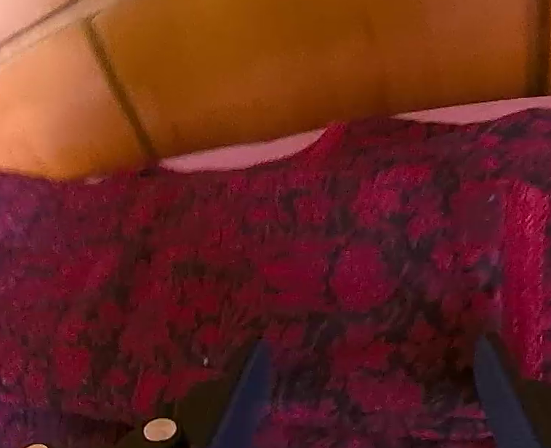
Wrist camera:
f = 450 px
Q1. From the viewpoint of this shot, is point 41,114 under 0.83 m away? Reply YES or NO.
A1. YES

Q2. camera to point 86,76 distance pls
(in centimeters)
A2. Depth: 40.5 cm.

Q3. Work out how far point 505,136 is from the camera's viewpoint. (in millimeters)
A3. I'd say 179 mm.

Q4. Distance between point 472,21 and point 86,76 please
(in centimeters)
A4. Best guess: 36.2 cm.

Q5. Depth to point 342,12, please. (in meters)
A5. About 0.342 m.

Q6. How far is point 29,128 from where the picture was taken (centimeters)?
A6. Its depth is about 45.3 cm.

